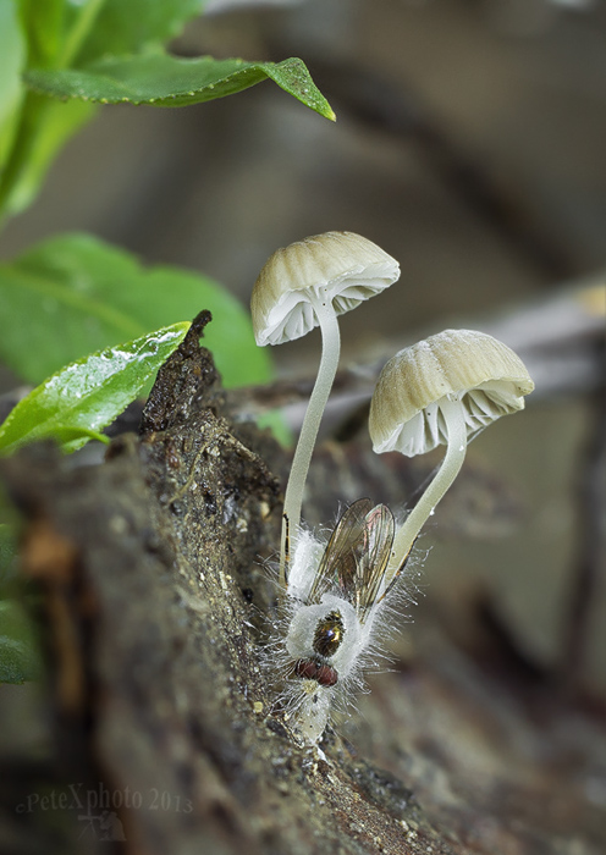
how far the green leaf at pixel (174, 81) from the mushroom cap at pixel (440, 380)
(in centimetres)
1.7

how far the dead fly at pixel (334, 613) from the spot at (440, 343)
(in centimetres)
1.1

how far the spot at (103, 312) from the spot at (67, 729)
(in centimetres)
3.8

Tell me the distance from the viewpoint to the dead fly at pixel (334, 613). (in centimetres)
4.1

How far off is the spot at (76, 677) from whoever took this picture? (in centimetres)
3.0

